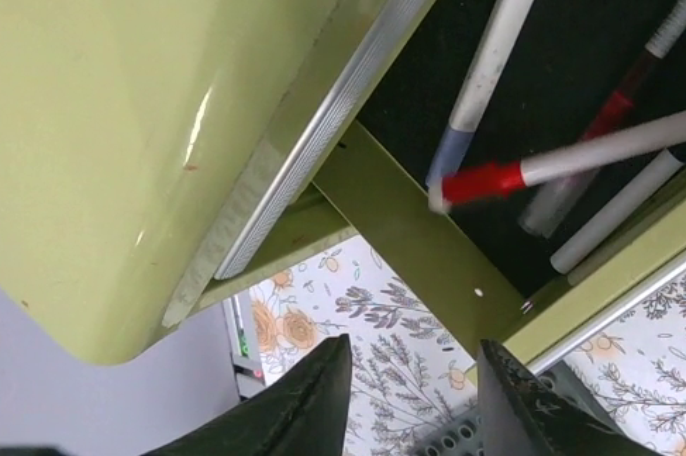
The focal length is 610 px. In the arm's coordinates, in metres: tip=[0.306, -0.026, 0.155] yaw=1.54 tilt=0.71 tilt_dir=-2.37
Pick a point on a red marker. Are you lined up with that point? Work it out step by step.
Red marker: at (495, 179)
Going straight down, the gripper lands at: (577, 216)
Offset right in the picture ≈ -0.025 m
Offset up in the picture ≈ 0.018 m
Picture right, in the arm's axes = (cos(yaw), sin(yaw)) = (cos(1.54), sin(1.54)) = (0.031, 1.000)
Picture up, in the arm's axes = (-sin(yaw), cos(yaw)) = (-1.000, 0.031)
Move = offset right * picture right + offset up * picture up = -0.025 * (0.031, 1.000) + 0.018 * (-1.000, 0.031) = (-0.019, -0.024) m
Goal = tip + move = (0.306, -0.026) + (-0.019, -0.024) = (0.287, -0.050) m
Length of the move = sqrt((-0.019)^2 + (-0.024)^2) = 0.031 m
Lined up (within 0.02 m)? 0.031 >= 0.02, so no
